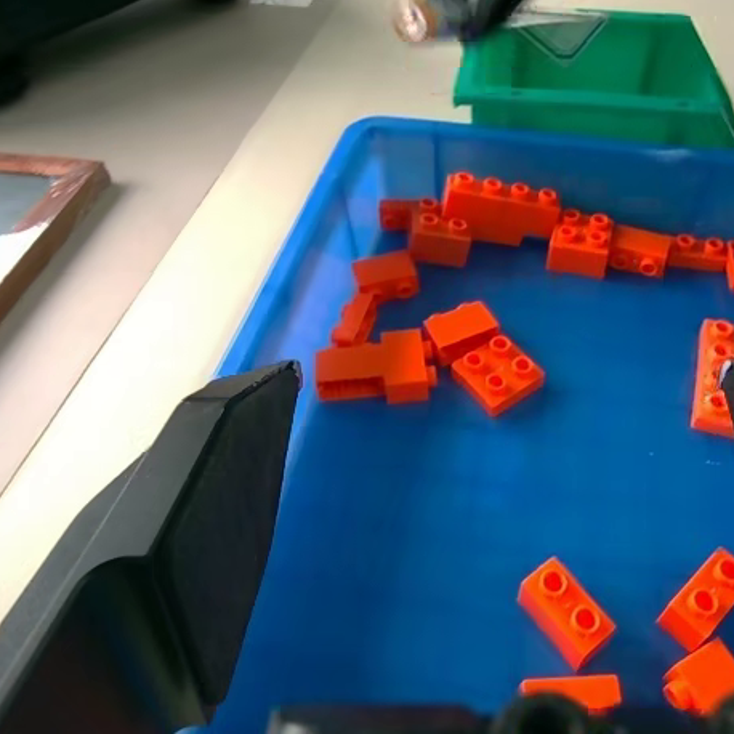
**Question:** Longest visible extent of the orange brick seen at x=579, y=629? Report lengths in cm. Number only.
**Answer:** 3.0

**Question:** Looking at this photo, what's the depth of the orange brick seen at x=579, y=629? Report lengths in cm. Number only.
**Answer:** 18.9

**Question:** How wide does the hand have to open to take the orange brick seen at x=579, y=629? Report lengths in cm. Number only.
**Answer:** 1.9

